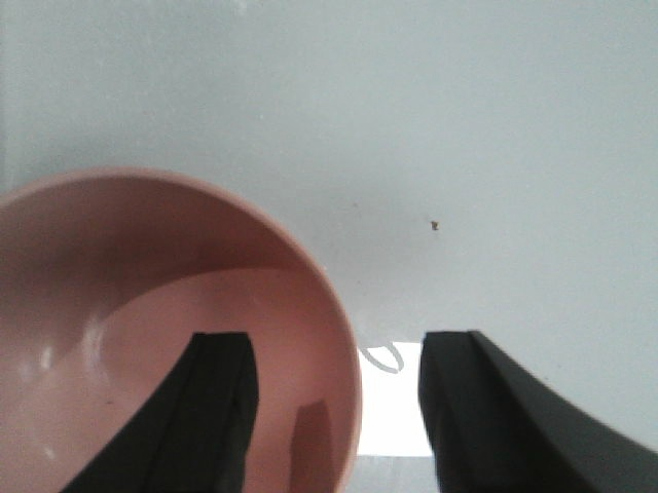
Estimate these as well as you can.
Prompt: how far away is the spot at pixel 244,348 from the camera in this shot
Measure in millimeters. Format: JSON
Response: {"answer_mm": 102}

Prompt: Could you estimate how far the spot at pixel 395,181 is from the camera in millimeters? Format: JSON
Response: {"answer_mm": 203}

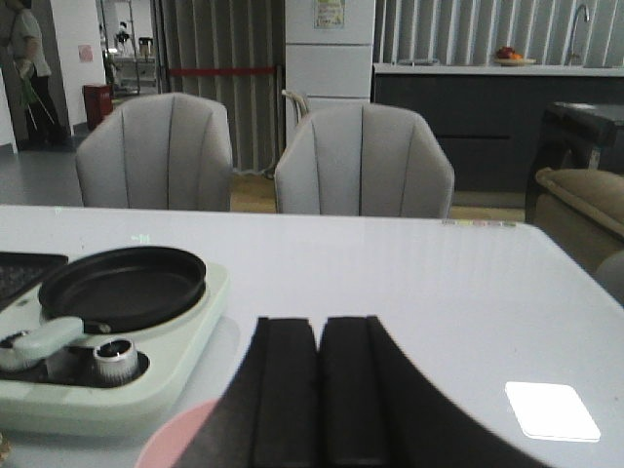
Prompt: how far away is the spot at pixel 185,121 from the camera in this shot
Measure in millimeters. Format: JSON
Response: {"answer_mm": 1237}

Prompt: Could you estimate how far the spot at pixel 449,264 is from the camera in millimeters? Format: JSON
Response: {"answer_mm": 758}

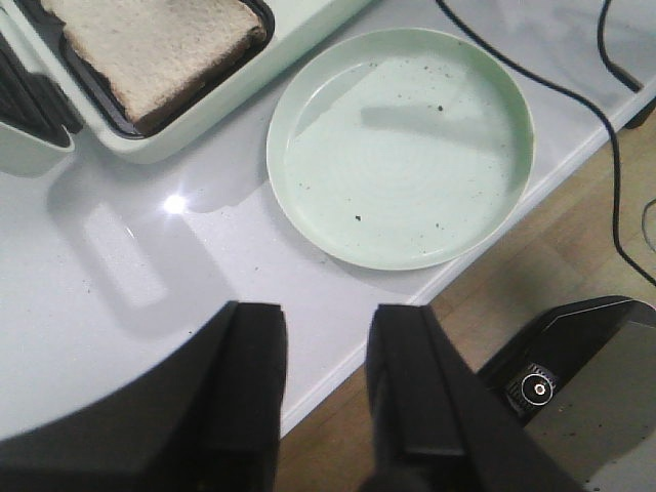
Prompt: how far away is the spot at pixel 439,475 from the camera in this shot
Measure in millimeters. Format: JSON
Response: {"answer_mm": 72}

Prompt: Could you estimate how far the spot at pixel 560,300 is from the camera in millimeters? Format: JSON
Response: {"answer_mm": 1022}

